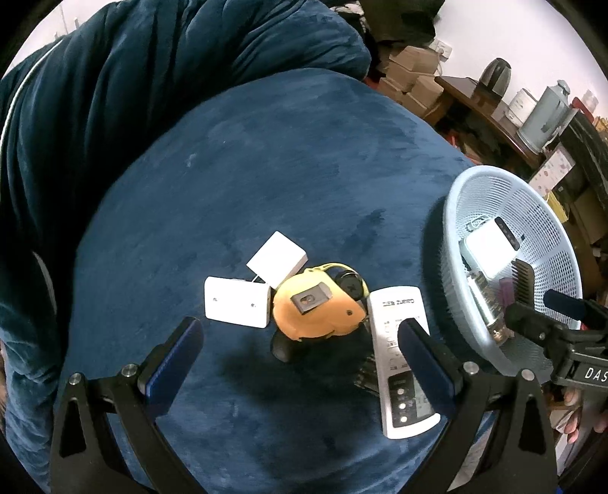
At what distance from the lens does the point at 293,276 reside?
21.2cm

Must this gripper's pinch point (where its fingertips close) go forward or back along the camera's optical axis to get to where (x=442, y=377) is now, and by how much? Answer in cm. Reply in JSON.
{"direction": "back", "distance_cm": 6.7}

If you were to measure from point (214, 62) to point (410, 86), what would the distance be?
3.889ft

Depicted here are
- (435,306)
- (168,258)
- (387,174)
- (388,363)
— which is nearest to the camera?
(388,363)

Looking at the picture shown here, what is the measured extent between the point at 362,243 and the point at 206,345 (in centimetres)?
19.1

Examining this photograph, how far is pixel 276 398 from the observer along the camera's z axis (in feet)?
0.599

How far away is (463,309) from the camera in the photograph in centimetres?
14.3

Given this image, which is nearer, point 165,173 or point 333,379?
point 333,379

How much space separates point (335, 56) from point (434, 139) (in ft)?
1.101

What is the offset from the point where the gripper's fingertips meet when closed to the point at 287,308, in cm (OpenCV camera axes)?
(-1.2, 1.2, 6.1)

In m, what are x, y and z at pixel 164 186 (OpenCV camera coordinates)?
(-0.197, -0.095, 0.285)

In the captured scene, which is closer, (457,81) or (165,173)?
(165,173)

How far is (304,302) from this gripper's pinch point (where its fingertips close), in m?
0.064

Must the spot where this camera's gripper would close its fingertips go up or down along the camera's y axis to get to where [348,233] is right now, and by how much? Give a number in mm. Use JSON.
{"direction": "up", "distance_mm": 55}

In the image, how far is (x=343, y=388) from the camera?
7.28 inches

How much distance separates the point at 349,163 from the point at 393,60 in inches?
50.07

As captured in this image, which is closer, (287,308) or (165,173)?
(287,308)

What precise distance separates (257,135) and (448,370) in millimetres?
358

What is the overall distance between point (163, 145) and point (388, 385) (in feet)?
1.509

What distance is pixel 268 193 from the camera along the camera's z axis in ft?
0.893

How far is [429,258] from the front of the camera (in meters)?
0.234

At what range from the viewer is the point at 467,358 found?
188 millimetres

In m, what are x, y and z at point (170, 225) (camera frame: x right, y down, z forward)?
(-0.164, -0.033, 0.258)

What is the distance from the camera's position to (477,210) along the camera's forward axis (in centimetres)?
24.1

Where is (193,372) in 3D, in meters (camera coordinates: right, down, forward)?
(-0.107, 0.118, 0.190)

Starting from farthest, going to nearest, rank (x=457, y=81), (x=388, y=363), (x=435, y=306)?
(x=457, y=81) → (x=435, y=306) → (x=388, y=363)

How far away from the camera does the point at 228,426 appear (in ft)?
0.553
